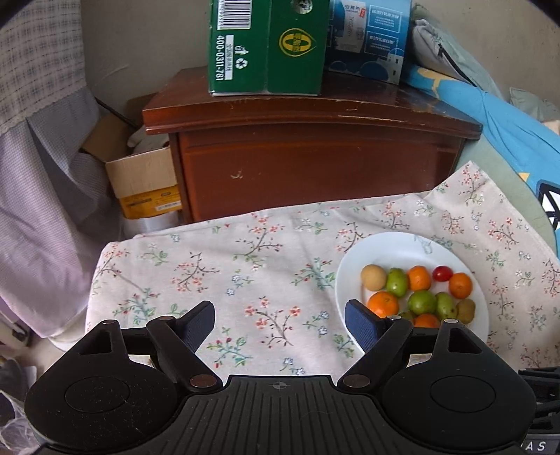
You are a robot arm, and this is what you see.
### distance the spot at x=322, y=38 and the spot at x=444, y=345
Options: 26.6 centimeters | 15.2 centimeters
26.6 centimeters

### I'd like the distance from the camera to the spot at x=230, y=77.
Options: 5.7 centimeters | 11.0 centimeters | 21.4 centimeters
21.4 centimeters

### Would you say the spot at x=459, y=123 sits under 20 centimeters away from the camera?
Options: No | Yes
No

